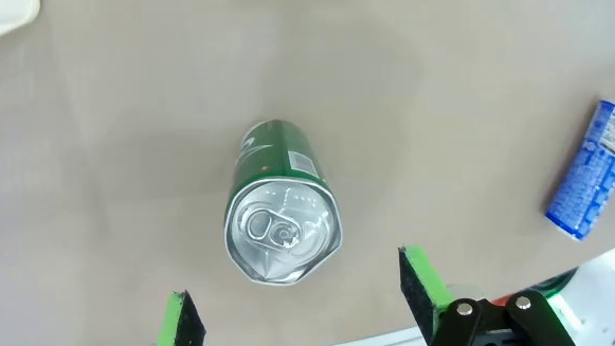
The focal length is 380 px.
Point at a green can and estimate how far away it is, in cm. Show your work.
Pixel: (282, 216)
Edge pixels: (224, 227), (325, 181)
Size in pixels = √((325 − 224)² + (227 − 181)²) = 111 px
Actual size ≈ 4.7 cm
Distance from the camera = focal length × actual size / size in pixels = 380 × 4.7 / 111 = 16.1 cm
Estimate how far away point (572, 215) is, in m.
0.281
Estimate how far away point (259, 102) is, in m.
0.284
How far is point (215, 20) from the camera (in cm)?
26.3
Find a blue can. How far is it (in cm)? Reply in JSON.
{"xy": [585, 189], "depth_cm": 27.4}
